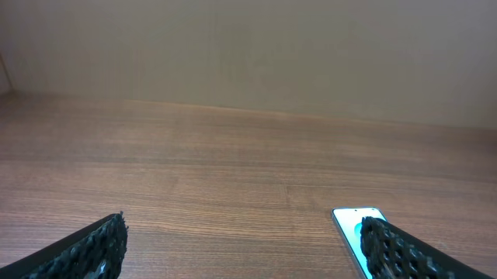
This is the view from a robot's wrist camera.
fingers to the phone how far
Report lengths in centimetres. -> 27.3 centimetres.
